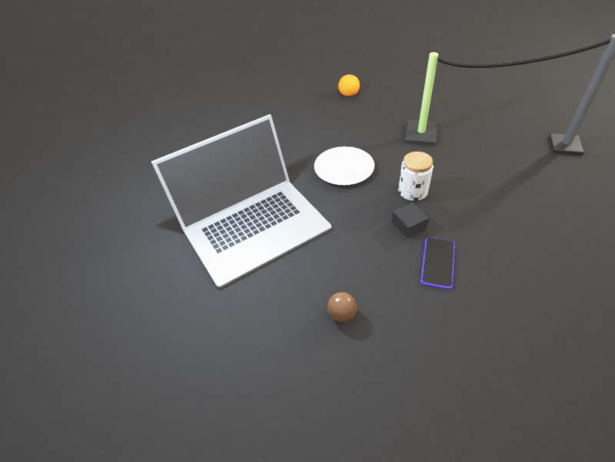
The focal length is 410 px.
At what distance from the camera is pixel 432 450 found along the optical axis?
2.522 ft

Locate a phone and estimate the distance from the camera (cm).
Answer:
(438, 263), 104.5 cm

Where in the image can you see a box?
[410, 219]

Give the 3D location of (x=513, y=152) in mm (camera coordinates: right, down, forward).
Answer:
(664, -254, 1333)

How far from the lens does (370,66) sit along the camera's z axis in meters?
1.778

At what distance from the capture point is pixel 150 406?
85.9 cm

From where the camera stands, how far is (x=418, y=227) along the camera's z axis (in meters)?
1.112

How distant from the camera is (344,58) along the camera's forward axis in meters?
1.842

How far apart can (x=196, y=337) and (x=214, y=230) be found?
0.323 m

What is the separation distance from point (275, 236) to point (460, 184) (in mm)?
582

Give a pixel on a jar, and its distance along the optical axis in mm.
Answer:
[415,175], 1138 mm

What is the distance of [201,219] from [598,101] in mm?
1453

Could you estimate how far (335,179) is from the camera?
1285 millimetres

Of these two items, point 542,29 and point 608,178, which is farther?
point 542,29

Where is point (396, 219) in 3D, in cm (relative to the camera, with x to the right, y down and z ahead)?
(24.3, -3.3, 113.1)

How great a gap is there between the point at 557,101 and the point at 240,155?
1.182m

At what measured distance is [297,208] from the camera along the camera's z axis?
3.959ft

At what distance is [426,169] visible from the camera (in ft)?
3.704

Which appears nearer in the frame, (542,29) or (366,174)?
(366,174)

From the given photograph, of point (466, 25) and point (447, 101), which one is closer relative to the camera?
point (447, 101)

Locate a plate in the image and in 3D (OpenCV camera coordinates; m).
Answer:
(344, 165), at (0.118, -0.209, 1.335)
